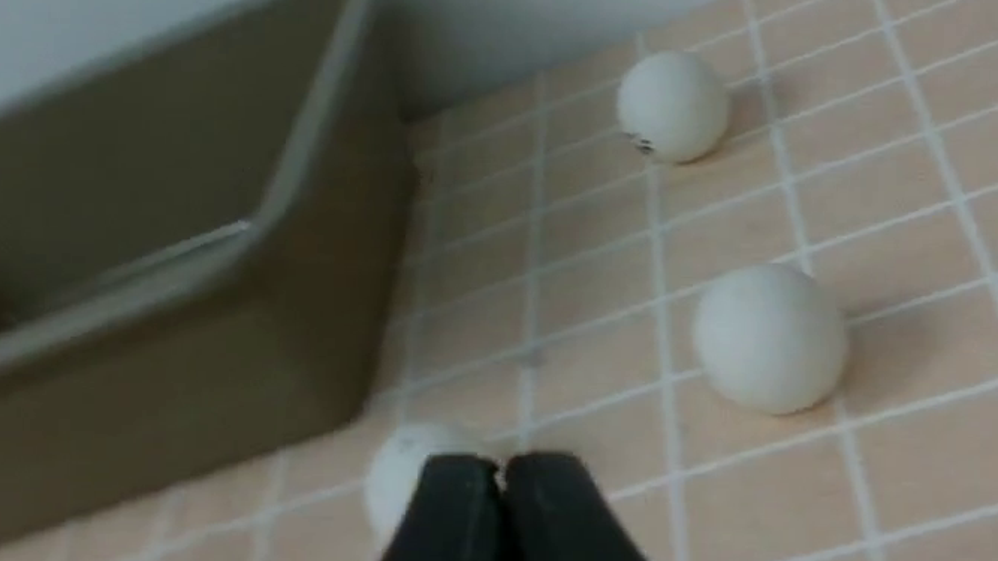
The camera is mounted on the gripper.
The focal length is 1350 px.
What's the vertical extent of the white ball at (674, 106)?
37 millimetres.
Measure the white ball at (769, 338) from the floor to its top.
38 millimetres.
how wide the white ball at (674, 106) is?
39 millimetres.
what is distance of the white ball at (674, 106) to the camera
476 millimetres.
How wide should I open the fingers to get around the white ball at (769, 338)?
37 millimetres.
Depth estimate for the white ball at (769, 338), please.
348 millimetres.
